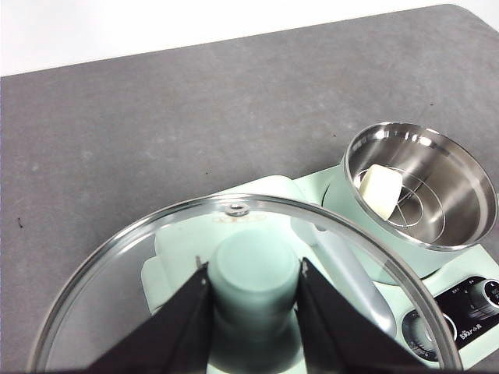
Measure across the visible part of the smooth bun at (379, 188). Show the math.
Physical span ≈ 4.1 cm
Opposite edges: (362, 179), (398, 199)
Span in pixels = √((398 - 362)² + (199 - 179)²) = 41 px
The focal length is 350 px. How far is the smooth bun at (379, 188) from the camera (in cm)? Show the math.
Distance = focal length · physical span / span in pixels = 350 · 4.1 / 41 = 35.0 cm
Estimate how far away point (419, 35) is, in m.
0.786
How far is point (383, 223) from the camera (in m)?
0.321
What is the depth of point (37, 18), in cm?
51.5
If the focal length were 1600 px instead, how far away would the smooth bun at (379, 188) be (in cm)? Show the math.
Distance = focal length · physical span / span in pixels = 1600 · 4.1 / 41 = 160.0 cm
